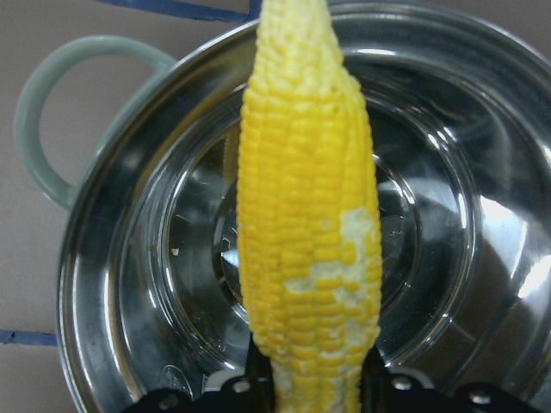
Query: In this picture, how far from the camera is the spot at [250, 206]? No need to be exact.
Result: Around 12 centimetres.
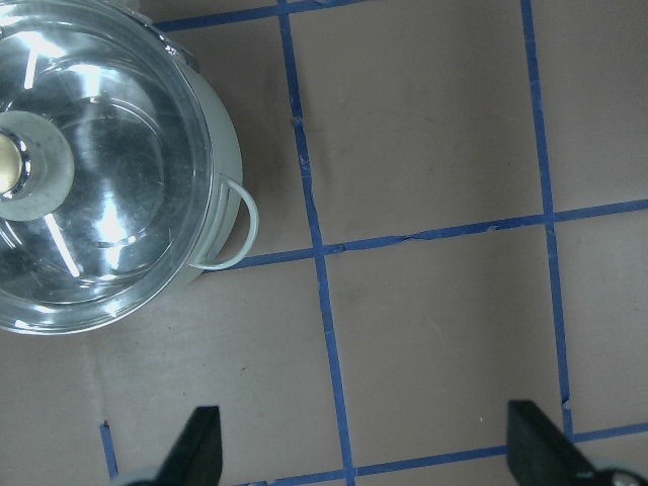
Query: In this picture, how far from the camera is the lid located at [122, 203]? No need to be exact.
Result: Around 42 centimetres.
